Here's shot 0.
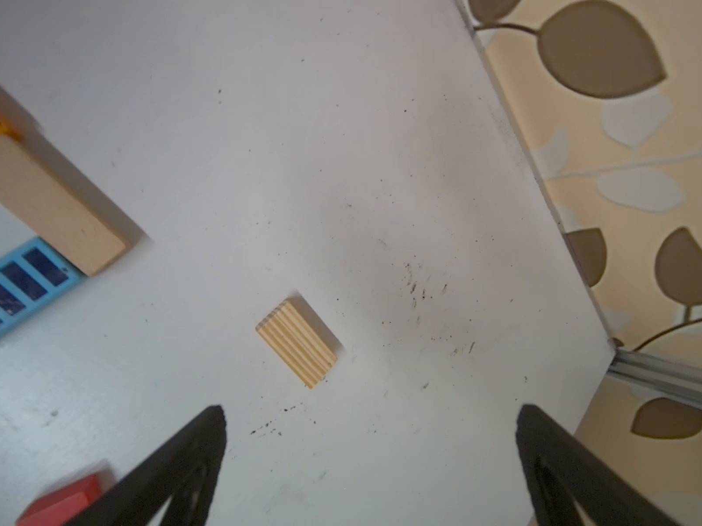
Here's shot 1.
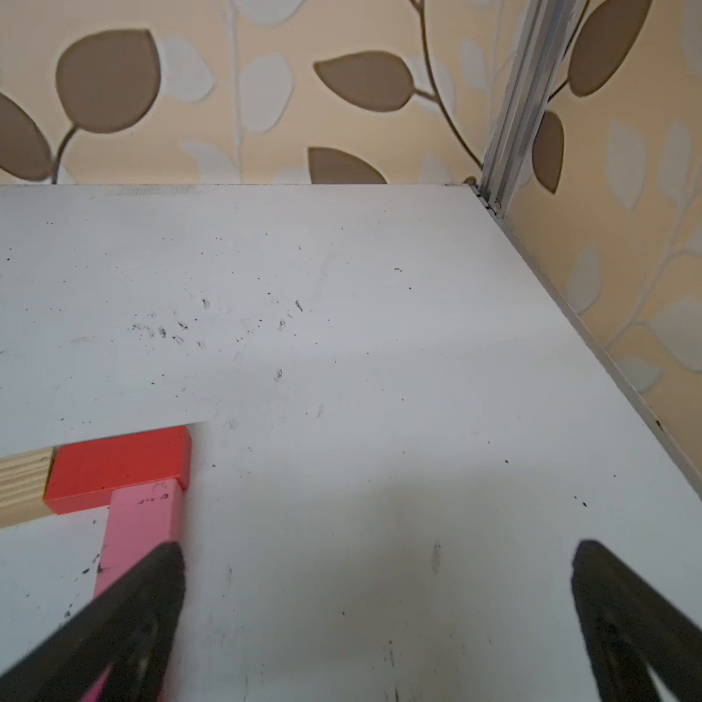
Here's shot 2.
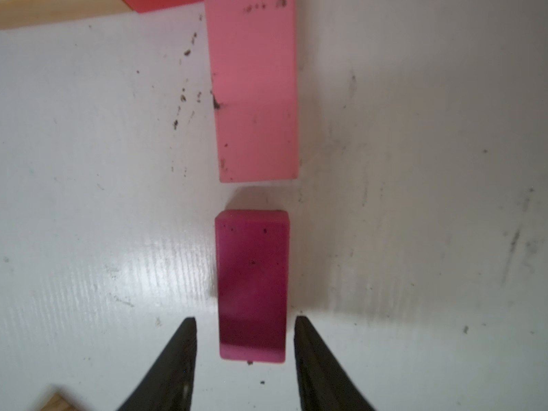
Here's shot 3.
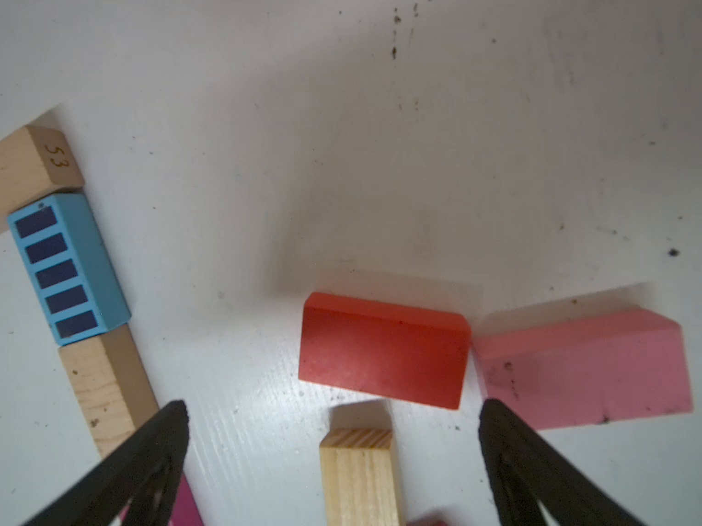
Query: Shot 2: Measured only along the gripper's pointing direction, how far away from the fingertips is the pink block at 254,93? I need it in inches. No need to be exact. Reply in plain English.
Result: 1 inch in the pointing direction.
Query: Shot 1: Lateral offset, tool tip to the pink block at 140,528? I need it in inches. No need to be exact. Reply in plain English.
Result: Around 4 inches left.
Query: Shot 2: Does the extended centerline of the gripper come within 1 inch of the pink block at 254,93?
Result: No.
